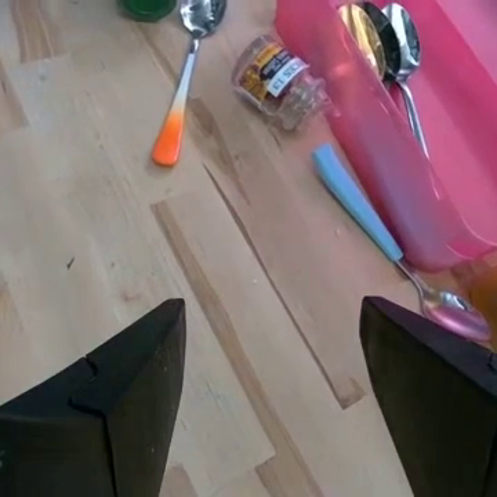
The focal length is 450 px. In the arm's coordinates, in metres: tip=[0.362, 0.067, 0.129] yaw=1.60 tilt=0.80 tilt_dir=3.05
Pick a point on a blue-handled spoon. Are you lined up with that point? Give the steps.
Blue-handled spoon: pixel (388, 238)
Where the gripper would land, going straight down: (228, 391)
Error right in the picture ≈ 0.100 m
Error up in the picture ≈ 0.095 m
Picture right, in the arm's axes = (cos(yaw), sin(yaw)) = (cos(1.60), sin(1.60)) = (-0.029, 1.000)
Picture up, in the arm's axes = (-sin(yaw), cos(yaw)) = (-1.000, -0.029)
Move = error right × picture right + error up × picture up = 0.100 × (-0.029, 1.000) + 0.095 × (-1.000, -0.029) = (-0.098, 0.097) m
New position = tip + move = (0.362, 0.067) + (-0.098, 0.097) = (0.264, 0.164) m
Distance to move = √((-0.098)² + 0.097²) = 0.138 m
Lined up (within 0.02 m)? 0.138 ≥ 0.02, so no
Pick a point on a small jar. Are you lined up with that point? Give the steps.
Small jar: pixel (275, 76)
Where the gripper would land, going straight down: (228, 391)
Error right in the picture ≈ 0.022 m
Error up in the picture ≈ 0.185 m
Picture right, in the arm's axes = (cos(yaw), sin(yaw)) = (cos(1.60), sin(1.60)) = (-0.029, 1.000)
Picture up, in the arm's axes = (-sin(yaw), cos(yaw)) = (-1.000, -0.029)
Move = error right × picture right + error up × picture up = 0.022 × (-0.029, 1.000) + 0.185 × (-1.000, -0.029) = (-0.186, 0.017) m
New position = tip + move = (0.362, 0.067) + (-0.186, 0.017) = (0.176, 0.084) m
Distance to move = √((-0.186)² + 0.017²) = 0.187 m
Lined up (within 0.02 m)? 0.187 ≥ 0.02, so no
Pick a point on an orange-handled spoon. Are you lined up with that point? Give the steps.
Orange-handled spoon: pixel (170, 133)
Where the gripper would land, going straight down: (228, 391)
Error right in the picture ≈ -0.041 m
Error up in the picture ≈ 0.158 m
Picture right, in the arm's axes = (cos(yaw), sin(yaw)) = (cos(1.60), sin(1.60)) = (-0.029, 1.000)
Picture up, in the arm's axes = (-sin(yaw), cos(yaw)) = (-1.000, -0.029)
Move = error right × picture right + error up × picture up = -0.041 × (-0.029, 1.000) + 0.158 × (-1.000, -0.029) = (-0.157, -0.046) m
New position = tip + move = (0.362, 0.067) + (-0.157, -0.046) = (0.205, 0.021) m
Distance to move = √((-0.157)² + (-0.046)²) = 0.164 m
Lined up (within 0.02 m)? 0.164 ≥ 0.02, so no
